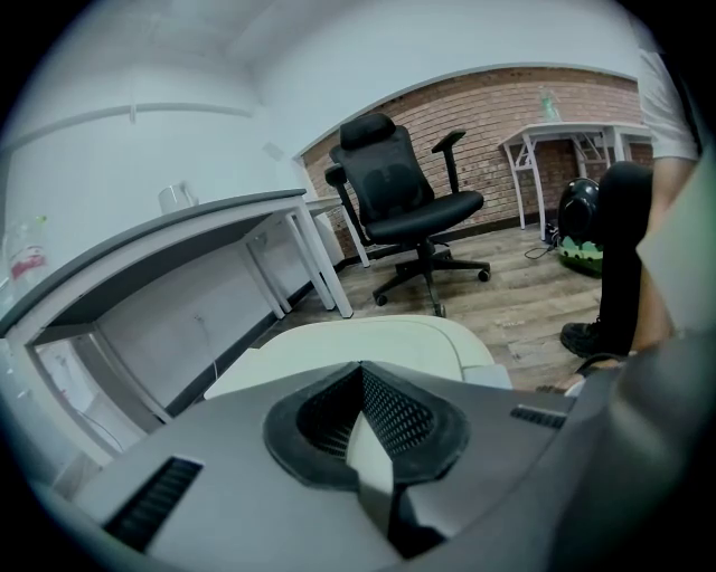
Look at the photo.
1. Is it the case that the surface at (257, 208) is closer to the camera than the surface at (236, 160)?
A) Yes
B) No
A)
2. Would you say the surface at (280, 192) is behind the surface at (275, 178), depth-wise, from the camera's view?
A) No
B) Yes
A)
3. For this image, determine the depth of the surface at (425, 287).
A) 1.792 m
B) 0.962 m
C) 6.228 m
D) 3.341 m
B)
4. What is the distance between the camera and the surface at (242, 322)?
A) 2.126 m
B) 1.106 m
C) 0.575 m
D) 4.089 m
B)
